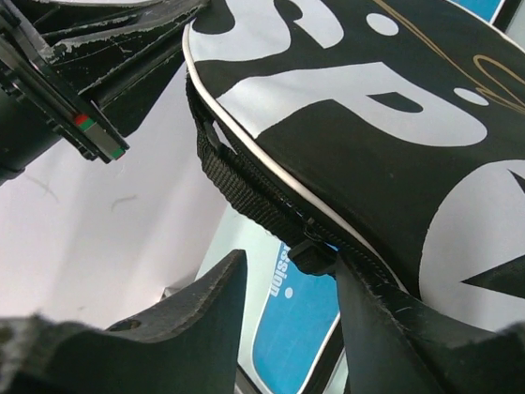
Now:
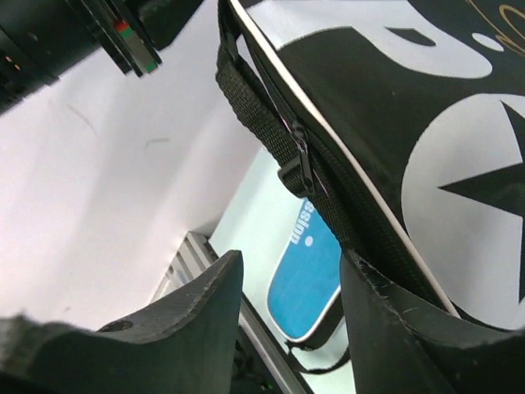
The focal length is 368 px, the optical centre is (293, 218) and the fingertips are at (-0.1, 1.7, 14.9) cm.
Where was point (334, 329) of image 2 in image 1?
[326, 383]
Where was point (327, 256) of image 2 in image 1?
[309, 307]
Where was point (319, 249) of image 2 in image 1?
[300, 300]
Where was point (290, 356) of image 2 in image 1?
out of view
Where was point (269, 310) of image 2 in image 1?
[256, 370]
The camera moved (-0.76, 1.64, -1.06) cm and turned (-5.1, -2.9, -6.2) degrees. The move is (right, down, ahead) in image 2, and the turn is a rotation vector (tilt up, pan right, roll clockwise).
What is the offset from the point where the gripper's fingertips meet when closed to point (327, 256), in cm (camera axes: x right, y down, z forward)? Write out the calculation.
In image 1: (309, 307)
Lens distortion: small
Corrected for the turn = (309, 307) rotated by (5.1, 2.9, 6.2) degrees = (319, 275)
Shift in y = 275 - 256 = 19 px
Pixels from centre = 275 - 218 = 57 px
Depth = (focal length * move down - pixels from centre * move ahead) / shift = (368 * 1.64 - 57 * (-1.06)) / 19 = (603.52 - (-60.42)) / 19 = 663.94 / 19 = 34.9 cm
Right of the camera = (x - centre x) * depth / focal length = (327 - 293) * 34.9 / 368 = 3.2 cm
Down from the camera = (y - centre y) * depth / focal length = (256 - 218) * 34.9 / 368 = 3.6 cm
Offset = (right, down, depth) - fingertips = (3.2, 3.6, 34.9) - (-0.1, 1.7, 14.9) = (3.3, 1.9, 20.0) cm
Is that point where the fingertips would close? no
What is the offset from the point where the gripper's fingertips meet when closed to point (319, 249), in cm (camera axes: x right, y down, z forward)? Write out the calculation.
In image 1: (300, 300)
Lens distortion: small
Corrected for the turn = (300, 300) rotated by (5.1, 2.9, 6.2) degrees = (311, 268)
Shift in y = 268 - 249 = 19 px
Pixels from centre = 268 - 218 = 50 px
Depth = (focal length * move down - pixels from centre * move ahead) / shift = (368 * 1.64 - 50 * (-1.06)) / 19 = (603.52 - (-53)) / 19 = 656.52 / 19 = 34.6 cm
Right of the camera = (x - centre x) * depth / focal length = (319 - 293) * 34.6 / 368 = 2.4 cm
Down from the camera = (y - centre y) * depth / focal length = (249 - 218) * 34.6 / 368 = 2.9 cm
Offset = (right, down, depth) - fingertips = (2.4, 2.9, 34.6) - (-0.1, 1.7, 14.9) = (2.5, 1.2, 19.7) cm
Is that point where the fingertips would close? no
